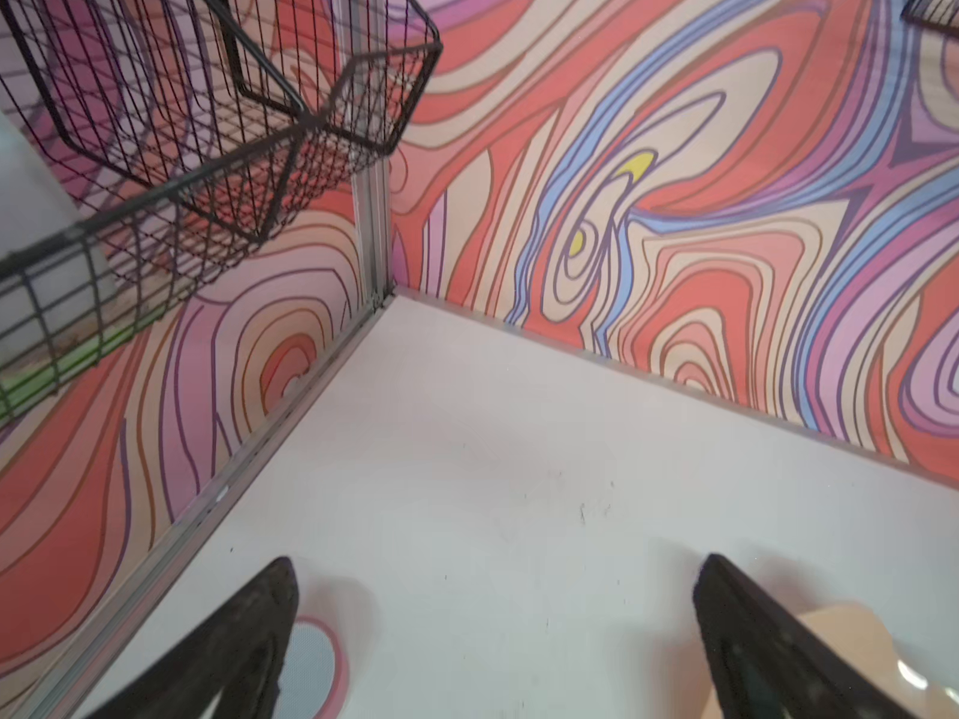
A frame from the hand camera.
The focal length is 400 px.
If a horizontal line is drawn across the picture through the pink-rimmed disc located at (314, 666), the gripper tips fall above it.
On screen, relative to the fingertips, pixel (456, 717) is lower.
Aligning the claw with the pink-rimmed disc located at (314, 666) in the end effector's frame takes 11.0 cm to the left and 18.9 cm down.
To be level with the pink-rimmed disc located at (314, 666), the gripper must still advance 8.3 cm.
